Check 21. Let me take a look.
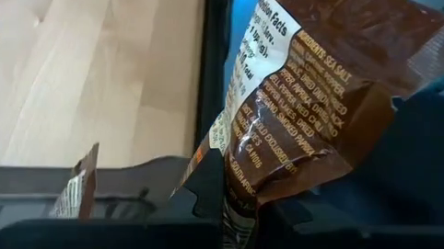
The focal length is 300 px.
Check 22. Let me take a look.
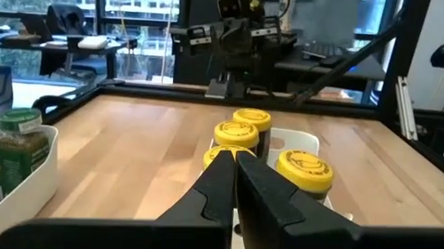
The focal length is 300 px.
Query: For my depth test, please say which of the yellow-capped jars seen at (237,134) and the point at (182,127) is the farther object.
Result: point at (182,127)
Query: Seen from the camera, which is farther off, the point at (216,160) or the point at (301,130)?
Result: point at (301,130)
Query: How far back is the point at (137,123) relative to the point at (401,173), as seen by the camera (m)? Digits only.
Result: 0.092
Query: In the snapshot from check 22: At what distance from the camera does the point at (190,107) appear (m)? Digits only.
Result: 0.730
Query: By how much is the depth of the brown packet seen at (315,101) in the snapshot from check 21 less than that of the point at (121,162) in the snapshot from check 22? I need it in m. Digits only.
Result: 0.382
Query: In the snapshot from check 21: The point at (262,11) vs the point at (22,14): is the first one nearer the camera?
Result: yes
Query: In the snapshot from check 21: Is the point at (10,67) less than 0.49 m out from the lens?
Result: yes
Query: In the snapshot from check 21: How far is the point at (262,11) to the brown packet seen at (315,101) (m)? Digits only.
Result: 0.033
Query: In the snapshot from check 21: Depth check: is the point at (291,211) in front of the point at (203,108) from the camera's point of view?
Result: yes
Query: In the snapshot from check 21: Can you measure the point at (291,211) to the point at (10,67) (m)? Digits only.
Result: 0.250
